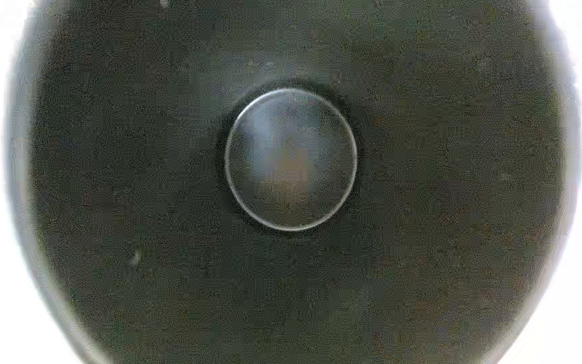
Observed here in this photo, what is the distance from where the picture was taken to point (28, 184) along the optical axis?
47 millimetres

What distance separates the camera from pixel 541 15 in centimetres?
4.9

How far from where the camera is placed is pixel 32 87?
4.7 cm

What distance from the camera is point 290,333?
0.07 metres

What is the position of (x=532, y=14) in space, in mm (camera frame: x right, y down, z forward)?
(54, -35, 51)

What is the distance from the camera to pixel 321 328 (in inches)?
2.89

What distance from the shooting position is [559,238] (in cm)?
4.8

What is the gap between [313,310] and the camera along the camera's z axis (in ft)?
0.27

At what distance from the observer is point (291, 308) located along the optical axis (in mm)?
82

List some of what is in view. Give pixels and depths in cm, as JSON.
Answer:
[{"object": "black mug", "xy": [288, 302], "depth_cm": 8.5}]

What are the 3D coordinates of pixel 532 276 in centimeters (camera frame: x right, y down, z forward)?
(5.5, 2.0, 5.0)
